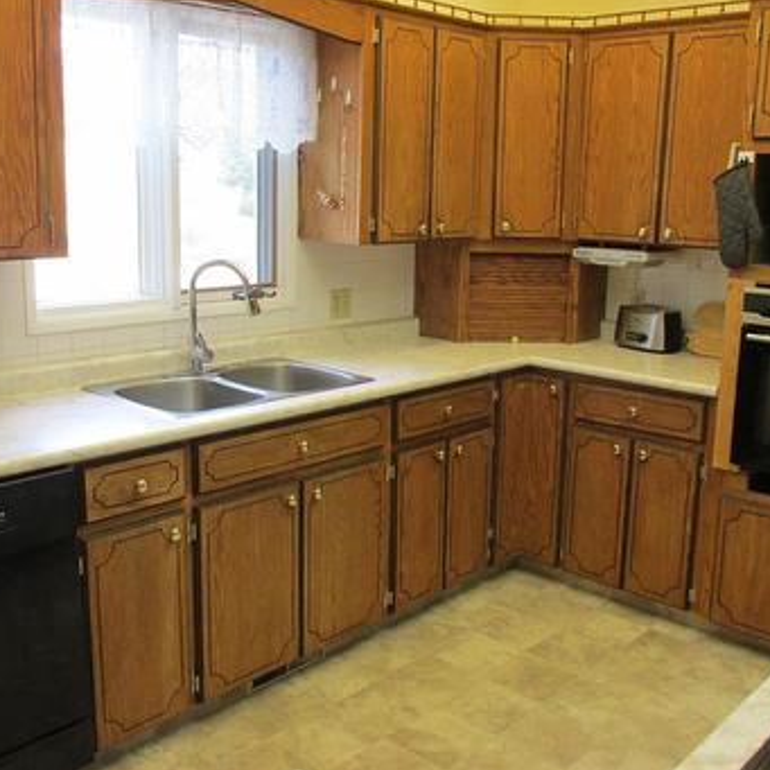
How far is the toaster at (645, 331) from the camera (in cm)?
395.9
